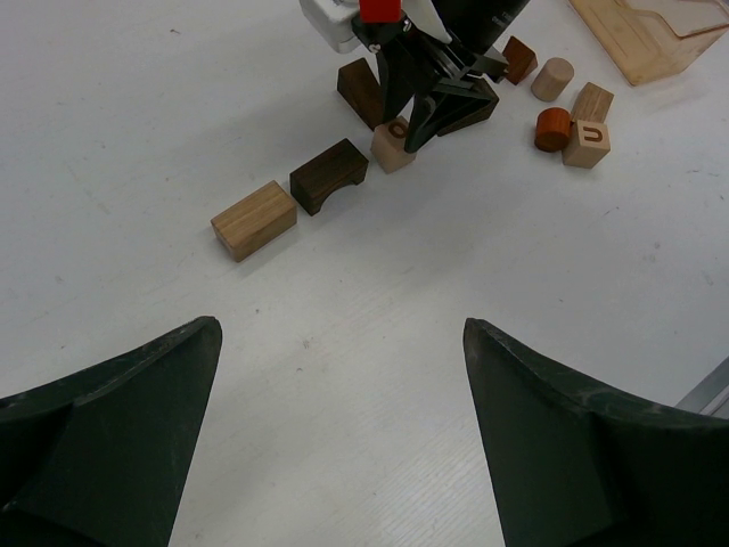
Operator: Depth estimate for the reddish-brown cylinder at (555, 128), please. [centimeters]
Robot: It's about 40.5 cm away.
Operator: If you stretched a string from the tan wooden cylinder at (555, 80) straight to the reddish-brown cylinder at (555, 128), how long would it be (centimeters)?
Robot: Approximately 6.1 cm.
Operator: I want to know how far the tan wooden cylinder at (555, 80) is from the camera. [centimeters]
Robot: 42.9 cm.
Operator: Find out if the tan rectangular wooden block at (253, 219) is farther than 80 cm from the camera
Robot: nope
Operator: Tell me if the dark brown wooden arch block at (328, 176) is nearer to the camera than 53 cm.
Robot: yep
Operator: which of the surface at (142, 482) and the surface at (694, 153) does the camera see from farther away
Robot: The surface at (694, 153).
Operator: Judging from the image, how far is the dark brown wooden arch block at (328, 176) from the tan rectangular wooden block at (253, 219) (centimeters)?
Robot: About 7.0 cm.
